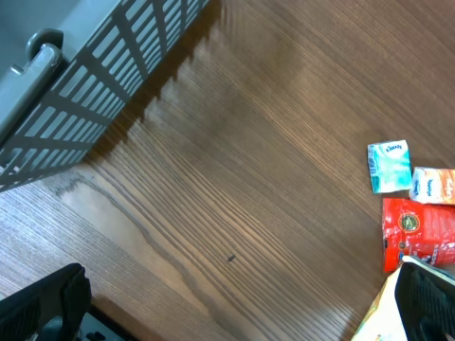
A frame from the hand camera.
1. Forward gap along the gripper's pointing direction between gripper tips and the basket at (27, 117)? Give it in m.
0.115
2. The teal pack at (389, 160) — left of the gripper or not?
No.
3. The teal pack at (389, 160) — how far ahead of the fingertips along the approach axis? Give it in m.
0.330
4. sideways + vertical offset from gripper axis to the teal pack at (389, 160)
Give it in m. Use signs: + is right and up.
[0.208, -0.106]
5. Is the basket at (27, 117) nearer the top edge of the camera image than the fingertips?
Yes.
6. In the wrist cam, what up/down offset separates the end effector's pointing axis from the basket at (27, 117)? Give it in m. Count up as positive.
0.019
